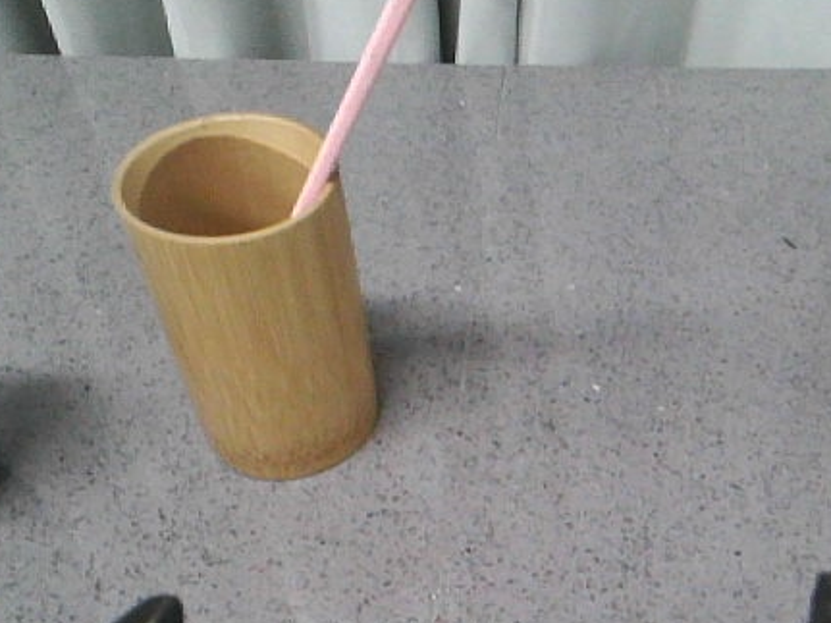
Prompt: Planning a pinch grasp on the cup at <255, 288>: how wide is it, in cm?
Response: 7.5 cm

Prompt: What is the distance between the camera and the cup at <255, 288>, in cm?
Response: 32.7 cm

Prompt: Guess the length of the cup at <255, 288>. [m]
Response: 0.147 m

